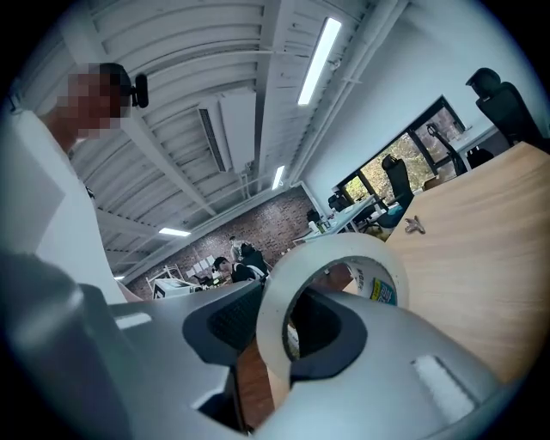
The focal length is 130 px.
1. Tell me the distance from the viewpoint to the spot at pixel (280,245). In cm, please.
The depth is 437.9 cm.
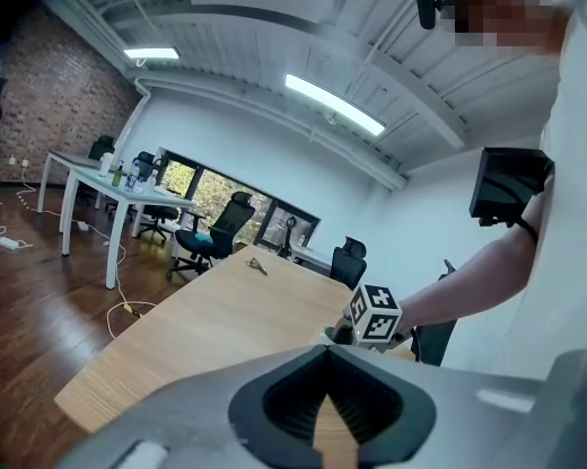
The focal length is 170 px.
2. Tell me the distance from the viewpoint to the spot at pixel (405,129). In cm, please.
The depth is 186.3 cm.
